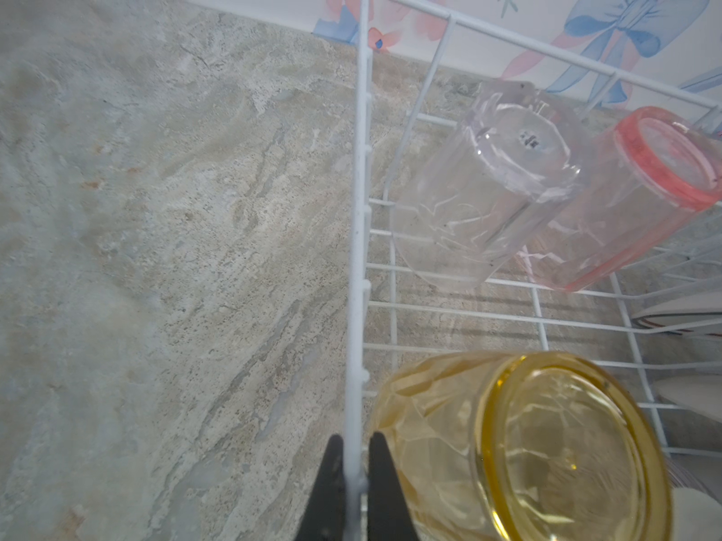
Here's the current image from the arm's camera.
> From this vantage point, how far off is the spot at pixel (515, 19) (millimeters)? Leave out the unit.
337
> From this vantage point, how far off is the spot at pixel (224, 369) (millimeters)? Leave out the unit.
178
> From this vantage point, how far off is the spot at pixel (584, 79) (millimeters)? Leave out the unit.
398
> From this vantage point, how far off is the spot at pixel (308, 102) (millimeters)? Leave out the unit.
274
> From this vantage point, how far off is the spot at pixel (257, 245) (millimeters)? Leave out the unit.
212
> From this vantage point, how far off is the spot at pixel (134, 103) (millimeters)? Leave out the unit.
230
